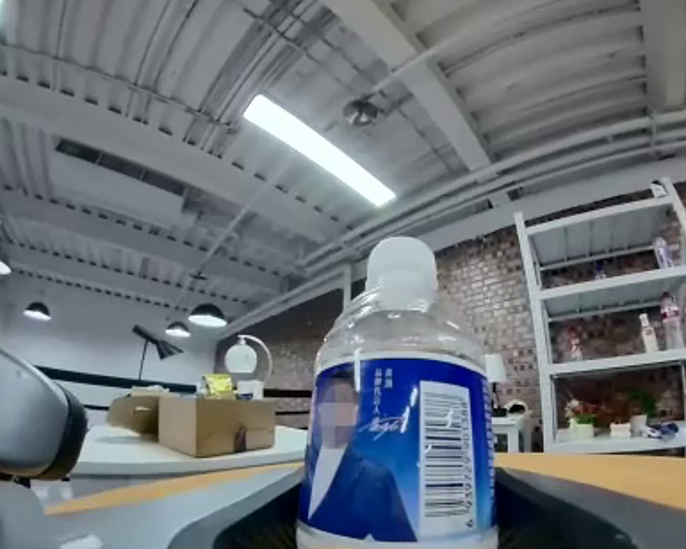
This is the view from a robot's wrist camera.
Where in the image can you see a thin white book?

I can't spot any thin white book.

